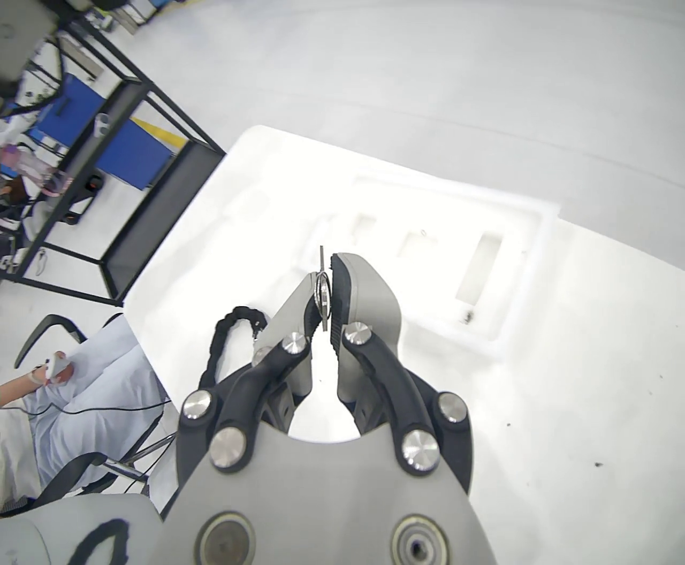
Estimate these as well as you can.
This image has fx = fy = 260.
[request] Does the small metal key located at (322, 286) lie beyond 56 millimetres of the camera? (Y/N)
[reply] Y
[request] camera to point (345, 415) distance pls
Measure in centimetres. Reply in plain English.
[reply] Measured from the camera, point (345, 415) is 35.1 centimetres away.
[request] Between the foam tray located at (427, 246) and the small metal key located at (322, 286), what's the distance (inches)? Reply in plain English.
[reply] The straight-line distance between the foam tray located at (427, 246) and the small metal key located at (322, 286) is 11.2 inches.
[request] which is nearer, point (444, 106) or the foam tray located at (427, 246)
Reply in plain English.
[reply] Comparing point (444, 106) and the foam tray located at (427, 246), the smaller distance from the camera belongs to the foam tray located at (427, 246).
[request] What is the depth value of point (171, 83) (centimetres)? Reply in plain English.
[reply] Point (171, 83) lies at roughly 285.6 centimetres from the camera.
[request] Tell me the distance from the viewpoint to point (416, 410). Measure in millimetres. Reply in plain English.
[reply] Point (416, 410) is at a depth of 65 millimetres.
